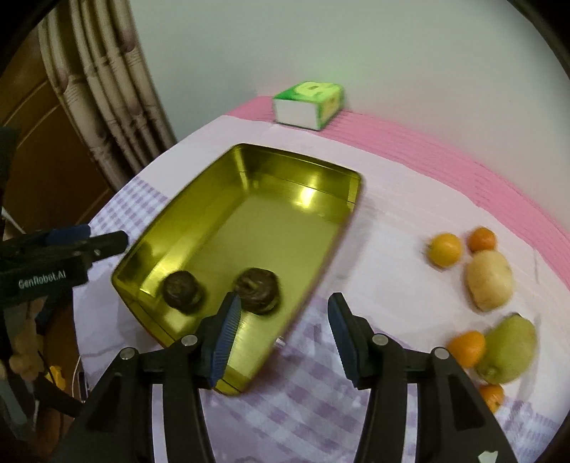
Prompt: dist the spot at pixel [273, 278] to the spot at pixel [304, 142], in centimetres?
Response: About 24.9 centimetres

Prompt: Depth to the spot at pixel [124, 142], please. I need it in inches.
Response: About 29.0 inches

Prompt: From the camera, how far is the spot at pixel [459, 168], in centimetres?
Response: About 27.4 centimetres

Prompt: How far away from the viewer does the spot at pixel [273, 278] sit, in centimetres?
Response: About 18.6 centimetres

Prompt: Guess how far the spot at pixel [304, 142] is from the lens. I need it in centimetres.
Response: About 33.5 centimetres

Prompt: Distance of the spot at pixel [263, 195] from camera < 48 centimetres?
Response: Yep

